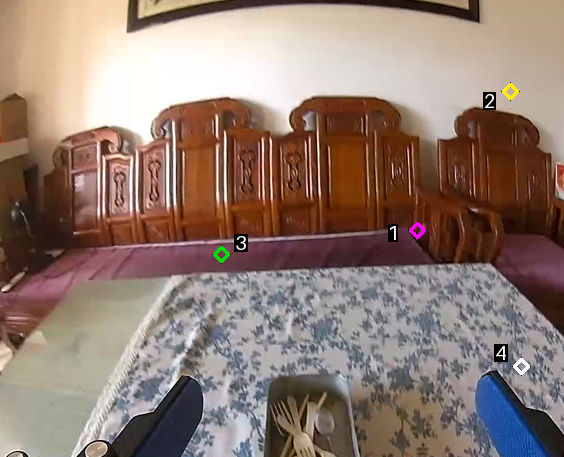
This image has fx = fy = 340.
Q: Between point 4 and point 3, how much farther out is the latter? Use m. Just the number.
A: 0.94
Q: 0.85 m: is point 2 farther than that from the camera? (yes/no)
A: yes
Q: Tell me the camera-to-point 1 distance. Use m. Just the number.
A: 1.50
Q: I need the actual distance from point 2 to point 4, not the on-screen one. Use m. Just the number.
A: 1.56
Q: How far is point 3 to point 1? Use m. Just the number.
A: 0.89
